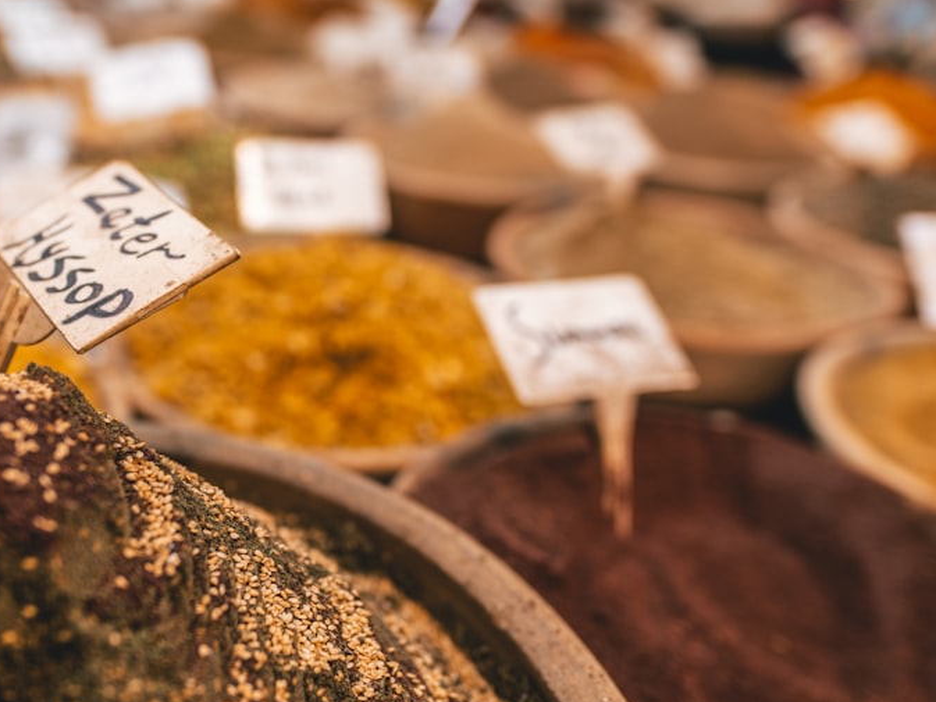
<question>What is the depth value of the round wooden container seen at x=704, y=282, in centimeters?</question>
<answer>Approximately 107.4 cm.</answer>
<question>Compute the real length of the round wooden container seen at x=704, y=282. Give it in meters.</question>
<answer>Estimated 0.389 m.</answer>
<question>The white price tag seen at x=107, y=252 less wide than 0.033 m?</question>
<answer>No</answer>
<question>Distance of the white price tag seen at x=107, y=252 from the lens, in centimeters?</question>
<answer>About 57.1 cm.</answer>
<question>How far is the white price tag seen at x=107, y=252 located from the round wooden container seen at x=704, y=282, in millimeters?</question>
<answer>It's about 691 mm.</answer>
